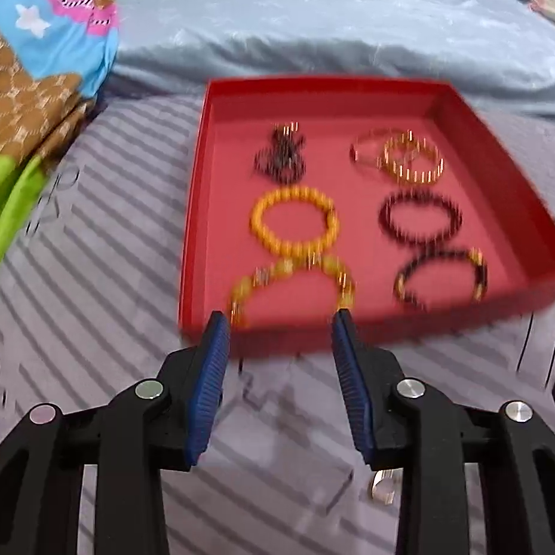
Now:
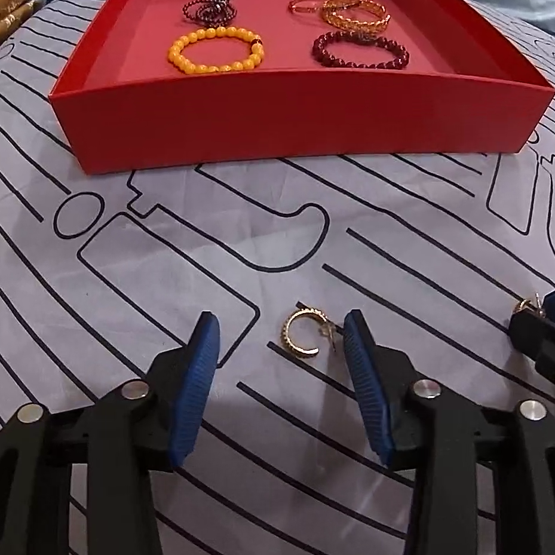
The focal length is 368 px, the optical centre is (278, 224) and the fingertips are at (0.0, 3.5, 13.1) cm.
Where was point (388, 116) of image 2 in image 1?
[452, 318]
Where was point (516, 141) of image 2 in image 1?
[547, 304]
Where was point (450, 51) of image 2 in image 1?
[496, 201]
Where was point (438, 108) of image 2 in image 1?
[490, 302]
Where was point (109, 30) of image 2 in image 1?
[198, 203]
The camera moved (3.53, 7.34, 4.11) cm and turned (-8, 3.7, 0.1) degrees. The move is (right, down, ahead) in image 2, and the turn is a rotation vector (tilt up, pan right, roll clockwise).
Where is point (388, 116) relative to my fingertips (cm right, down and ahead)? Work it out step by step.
Same point in image 1: (452, 318)
Lens distortion: too large to triangulate
Estimated depth: about 15.1 cm
Right of the camera: about 4.8 cm
Down from the camera: about -4.7 cm
Offset = (right, down, depth) - fingertips = (4.8, -4.7, 15.1) - (0.0, 3.5, 13.1) = (4.8, -8.2, 2.0) cm
Would the fingertips close on that exact spot? no
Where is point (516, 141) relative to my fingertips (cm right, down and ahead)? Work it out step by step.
Same point in image 1: (547, 304)
Lens distortion: too large to triangulate
Estimated depth: about 17.4 cm
Right of the camera: about 13.6 cm
Down from the camera: about -4.7 cm
Offset = (right, down, depth) - fingertips = (13.6, -4.7, 17.4) - (0.0, 3.5, 13.1) = (13.6, -8.2, 4.3) cm
Would the fingertips close on that exact spot? no
